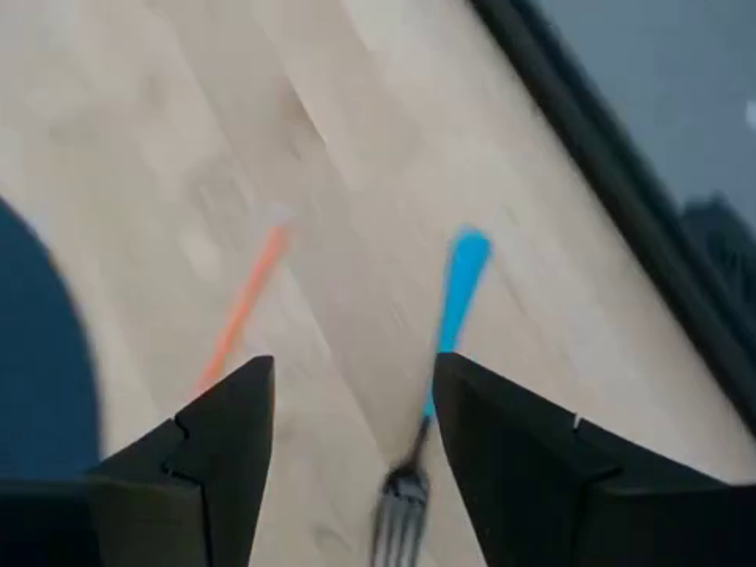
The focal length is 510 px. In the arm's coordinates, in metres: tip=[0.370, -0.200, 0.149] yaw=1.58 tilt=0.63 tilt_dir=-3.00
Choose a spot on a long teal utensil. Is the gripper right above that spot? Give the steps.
Long teal utensil: at (400, 514)
Going straight down, the gripper lands at: (351, 402)
Gap right in the image ≈ 0.022 m
Gap up in the image ≈ -0.051 m
Image right, in the arm's axes = (cos(yaw), sin(yaw)) = (cos(1.58), sin(1.58)) = (-0.009, 1.000)
Image up, in the arm's axes = (-sin(yaw), cos(yaw)) = (-1.000, -0.009)
Move = gap right · image right + gap up · image up = 0.022 · (-0.009, 1.000) + (-0.051) · (-1.000, -0.009) = (0.051, 0.022) m
Goal = tip + move = (0.370, -0.200) + (0.051, 0.022) = (0.421, -0.178) m
Distance to move = √(0.051² + 0.022²) = 0.056 m
Lined up (within 0.02 m)? 0.056 ≥ 0.02, so no
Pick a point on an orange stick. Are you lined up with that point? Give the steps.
Orange stick: at (274, 249)
Going straight down, the gripper lands at: (351, 402)
Gap right in the image ≈ -0.039 m
Gap up in the image ≈ 0.079 m
Image right, in the arm's axes = (cos(yaw), sin(yaw)) = (cos(1.58), sin(1.58)) = (-0.009, 1.000)
Image up, in the arm's axes = (-sin(yaw), cos(yaw)) = (-1.000, -0.009)
Move = gap right · image right + gap up · image up = -0.039 · (-0.009, 1.000) + 0.079 · (-1.000, -0.009) = (-0.079, -0.040) m
Goal = tip + move = (0.370, -0.200) + (-0.079, -0.040) = (0.291, -0.240) m
Distance to move = √((-0.079)² + (-0.040)²) = 0.089 m
Lined up (within 0.02 m)? 0.089 ≥ 0.02, so no
